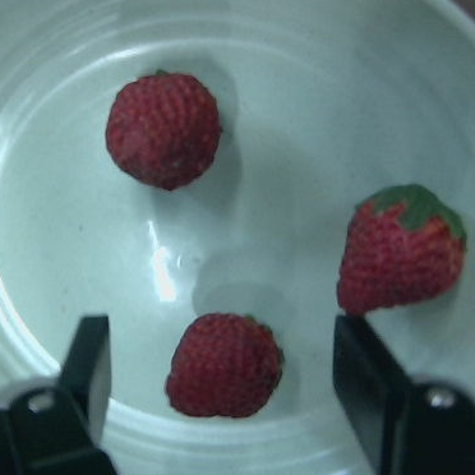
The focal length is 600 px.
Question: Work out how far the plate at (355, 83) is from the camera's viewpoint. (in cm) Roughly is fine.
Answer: 16 cm

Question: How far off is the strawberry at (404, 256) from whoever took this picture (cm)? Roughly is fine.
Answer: 15 cm

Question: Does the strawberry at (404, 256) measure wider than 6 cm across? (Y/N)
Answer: N

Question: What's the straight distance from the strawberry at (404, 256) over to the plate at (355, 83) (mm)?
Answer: 46 mm

